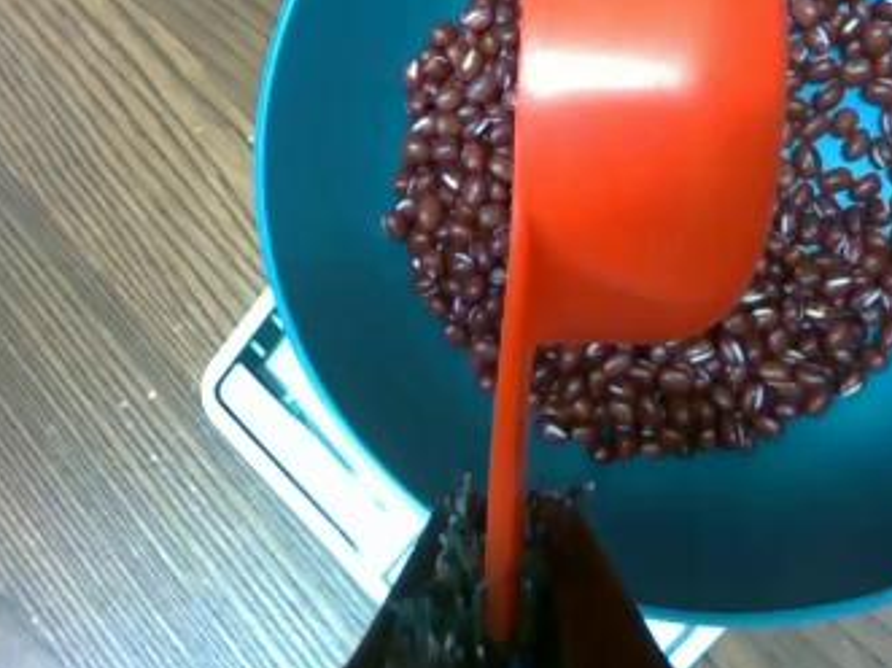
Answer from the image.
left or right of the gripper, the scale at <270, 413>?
left
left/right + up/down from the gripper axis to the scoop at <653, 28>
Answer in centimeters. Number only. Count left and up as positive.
-1.3, 5.1
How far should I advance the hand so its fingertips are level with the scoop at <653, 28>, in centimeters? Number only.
2.2
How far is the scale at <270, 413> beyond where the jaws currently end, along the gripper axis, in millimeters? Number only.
134
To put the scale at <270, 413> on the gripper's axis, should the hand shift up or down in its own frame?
down
